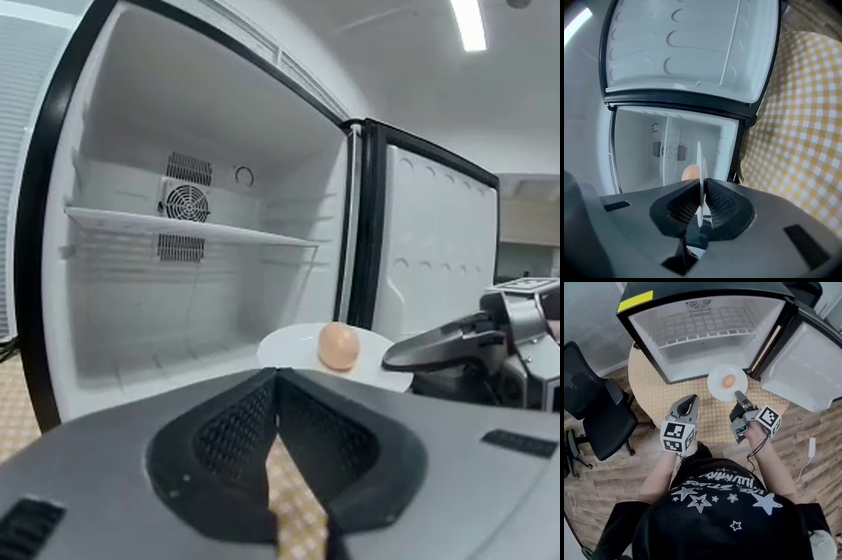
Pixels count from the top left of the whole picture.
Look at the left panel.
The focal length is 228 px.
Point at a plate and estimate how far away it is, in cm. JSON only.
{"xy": [298, 349], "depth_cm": 25.4}
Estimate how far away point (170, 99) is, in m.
0.267
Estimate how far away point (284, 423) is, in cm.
9.7
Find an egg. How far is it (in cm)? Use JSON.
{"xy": [339, 346], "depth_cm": 22.0}
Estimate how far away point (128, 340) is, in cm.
34.5
